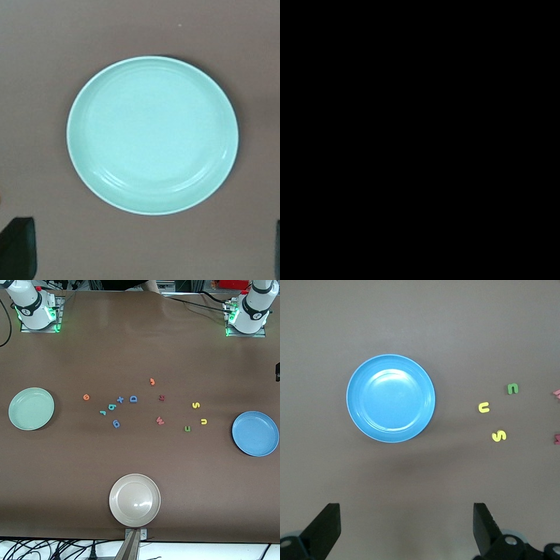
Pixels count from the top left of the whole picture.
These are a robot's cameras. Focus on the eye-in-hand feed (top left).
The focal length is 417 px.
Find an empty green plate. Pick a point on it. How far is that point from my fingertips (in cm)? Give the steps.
Where the fingertips would meet: at (159, 230), depth ≈ 16.4 cm
Empty green plate: at (153, 135), depth ≈ 50.3 cm
Forward = object depth − fingertip depth = 50.3 − 16.4 = 33.9 cm
Right of the fingertips ≈ -2.9 cm
Down from the fingertips ≈ 0.9 cm
Distance = √(forward² + right² + down²) = √(33.9² + (-2.9)² + 0.9²) = 34.0 cm
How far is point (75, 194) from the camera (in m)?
0.530
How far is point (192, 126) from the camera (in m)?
0.500
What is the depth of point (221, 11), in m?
0.468
